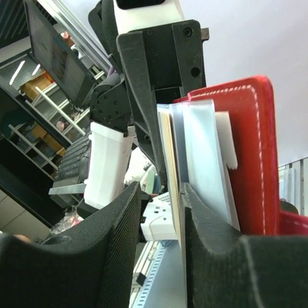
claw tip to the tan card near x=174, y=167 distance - 14mm
